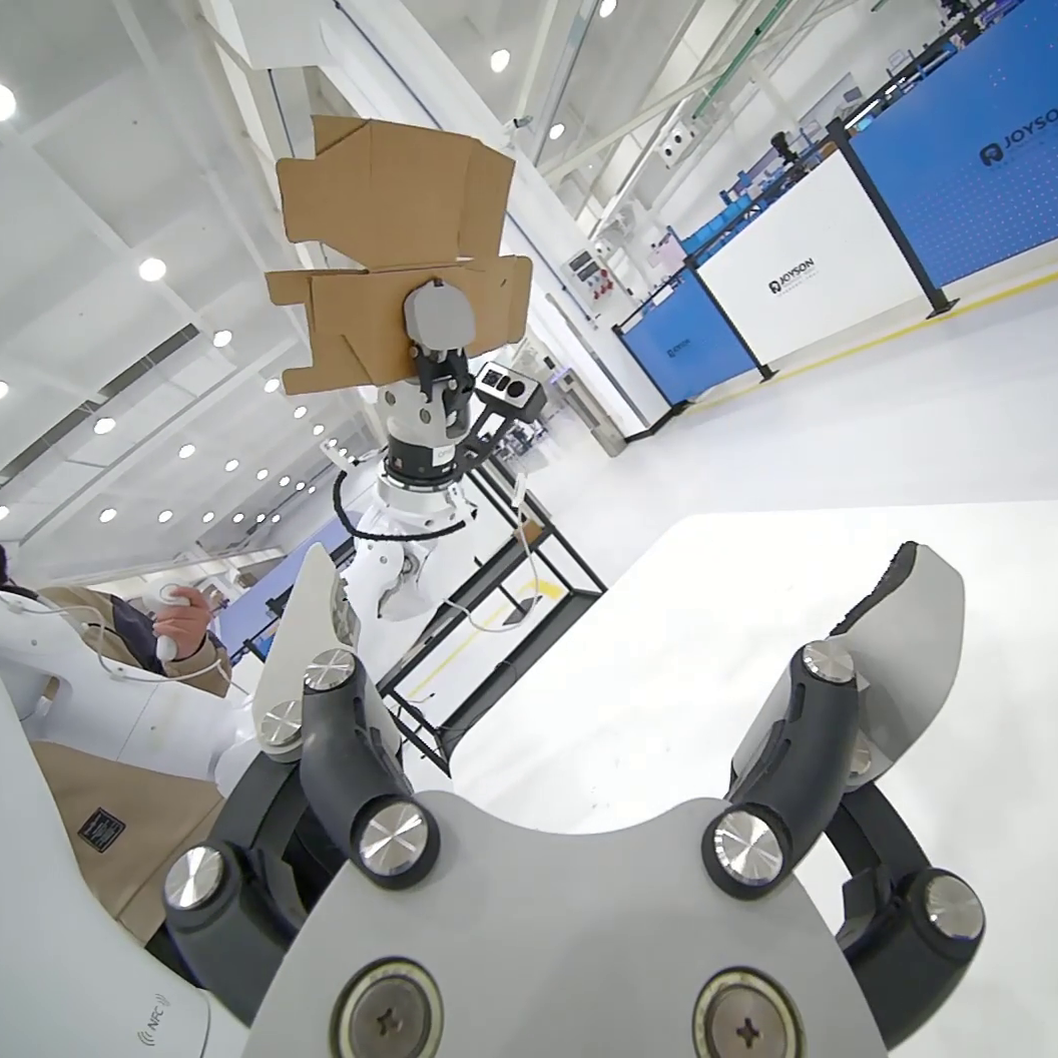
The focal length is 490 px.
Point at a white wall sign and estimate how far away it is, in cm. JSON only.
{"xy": [817, 266], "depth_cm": 267.9}
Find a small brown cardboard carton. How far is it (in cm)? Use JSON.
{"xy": [411, 203], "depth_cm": 29.6}
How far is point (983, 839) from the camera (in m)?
0.246
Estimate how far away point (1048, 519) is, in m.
0.370
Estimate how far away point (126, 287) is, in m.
3.114
